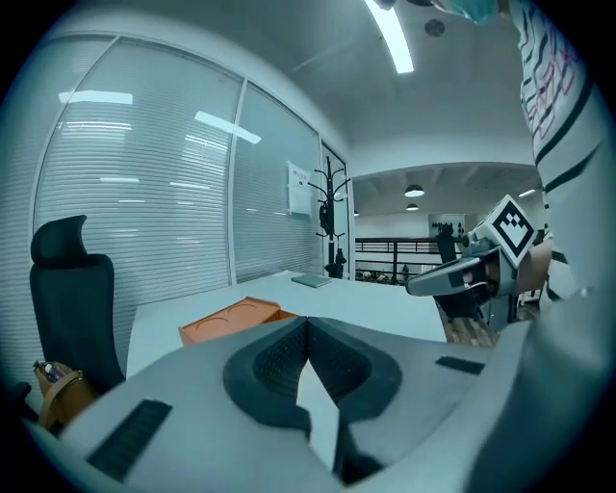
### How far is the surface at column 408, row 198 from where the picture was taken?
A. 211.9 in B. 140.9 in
B.

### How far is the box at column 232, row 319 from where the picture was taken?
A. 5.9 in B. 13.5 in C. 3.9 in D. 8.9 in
B.

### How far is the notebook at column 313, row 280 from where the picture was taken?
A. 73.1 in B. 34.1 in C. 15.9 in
B.

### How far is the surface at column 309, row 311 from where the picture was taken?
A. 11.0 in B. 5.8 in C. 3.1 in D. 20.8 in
D.

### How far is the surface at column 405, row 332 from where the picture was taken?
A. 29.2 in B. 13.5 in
B.

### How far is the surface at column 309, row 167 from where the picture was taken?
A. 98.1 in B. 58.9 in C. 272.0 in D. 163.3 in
B.

